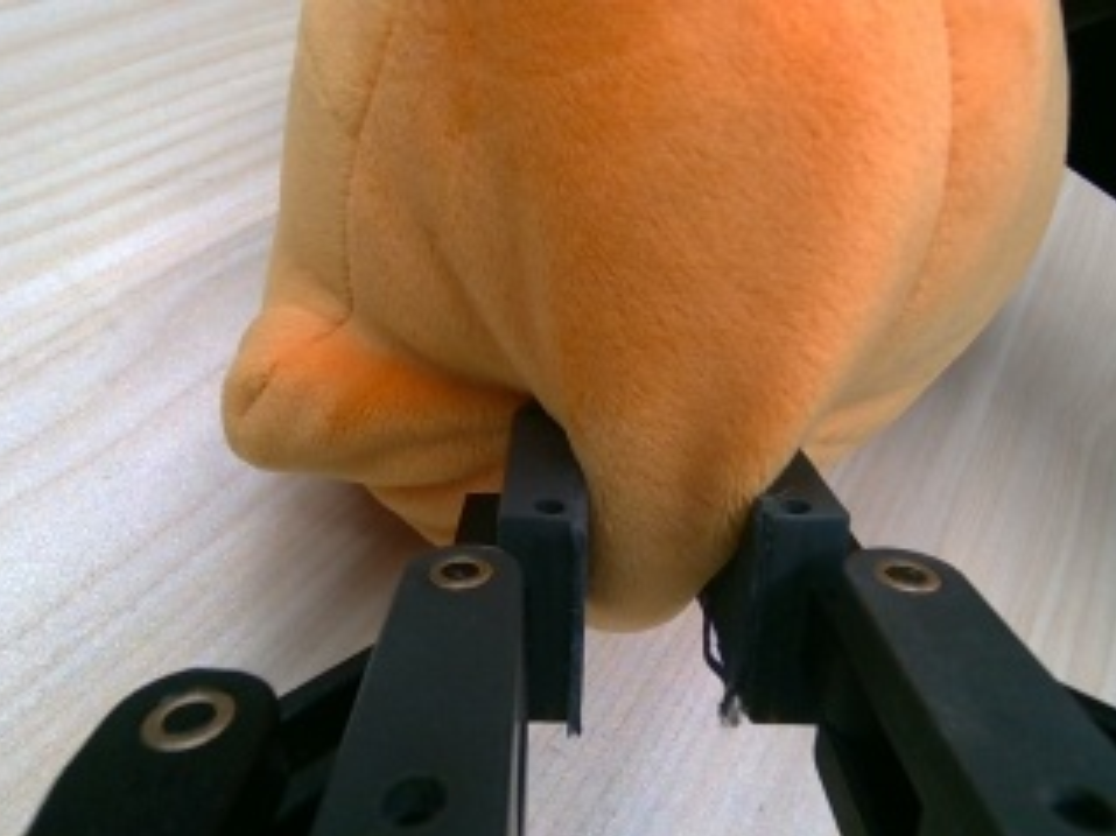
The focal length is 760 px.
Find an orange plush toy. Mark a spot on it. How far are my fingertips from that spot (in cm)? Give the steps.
Where the fingertips would meet: at (638, 470), depth ~ 11.4 cm
Orange plush toy: at (662, 215), depth ~ 7.9 cm
Forward = object depth - fingertip depth = 7.9 - 11.4 = -3.5 cm
Right of the fingertips ~ 0.0 cm
Down from the fingertips ~ -2.9 cm
Total distance = sqrt(forward**2 + right**2 + down**2) = sqrt((-3.5)**2 + 0.0**2 + (-2.9)**2) = 4.5 cm
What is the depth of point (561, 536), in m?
0.076
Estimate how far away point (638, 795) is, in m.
0.131
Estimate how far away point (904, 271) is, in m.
0.076
